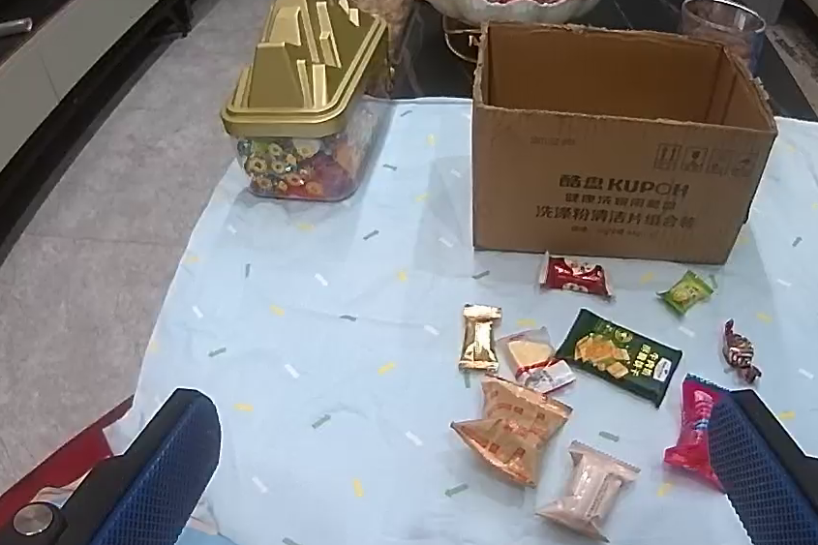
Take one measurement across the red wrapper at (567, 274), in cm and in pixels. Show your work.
Real span ≈ 5.2 cm
Edge pixels: (543, 271), (606, 280)
Apparent span = √((606 − 543)² + (280 − 271)²) = 64 px
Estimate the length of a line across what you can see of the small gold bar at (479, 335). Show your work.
Real span ≈ 5.2 cm
Edge pixels: (477, 370), (482, 305)
Apparent span = √((482 − 477)² + (370 − 305)²) = 65 px
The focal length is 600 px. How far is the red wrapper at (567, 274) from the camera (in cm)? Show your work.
Depth = focal length × real span / apparent span = 600 × 5.2 / 64 = 48.8 cm
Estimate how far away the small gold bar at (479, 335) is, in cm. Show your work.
Depth = focal length × real span / apparent span = 600 × 5.2 / 65 = 48.0 cm
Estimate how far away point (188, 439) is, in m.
0.096
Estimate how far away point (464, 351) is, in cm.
44.7
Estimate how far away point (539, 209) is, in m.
0.478
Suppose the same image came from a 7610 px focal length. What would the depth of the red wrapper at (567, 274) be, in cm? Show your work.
Depth = focal length × real span / apparent span = 7610 × 5.2 / 64 = 618.3 cm
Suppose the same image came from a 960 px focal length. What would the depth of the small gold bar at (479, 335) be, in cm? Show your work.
Depth = focal length × real span / apparent span = 960 × 5.2 / 65 = 76.8 cm
